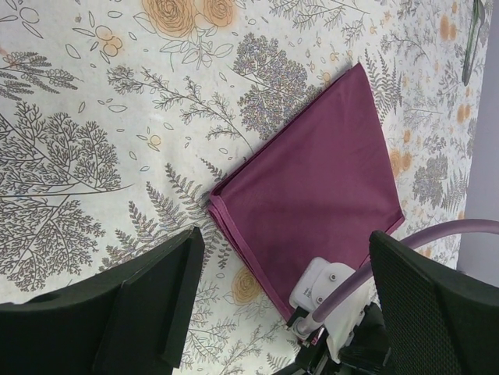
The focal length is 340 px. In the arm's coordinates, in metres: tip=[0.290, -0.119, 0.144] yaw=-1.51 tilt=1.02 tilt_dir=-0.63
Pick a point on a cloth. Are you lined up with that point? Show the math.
Cloth: at (302, 203)
Where the gripper would land if lowered straight down: (152, 196)
Gap right in the image ~ 0.159 m
Gap up in the image ~ -0.027 m
Image right, in the arm's axes = (cos(yaw), sin(yaw)) = (cos(-1.51), sin(-1.51)) = (0.061, -0.998)
Image up, in the arm's axes = (-sin(yaw), cos(yaw)) = (0.998, 0.061)
Move = gap right * image right + gap up * image up = 0.159 * (0.061, -0.998) + (-0.027) * (0.998, 0.061) = (-0.017, -0.160) m
New position = tip + move = (0.290, -0.119) + (-0.017, -0.160) = (0.273, -0.279) m
Distance to move = sqrt((-0.017)**2 + (-0.160)**2) = 0.161 m
Lined up (within 0.02 m)? 0.161 >= 0.02, so no
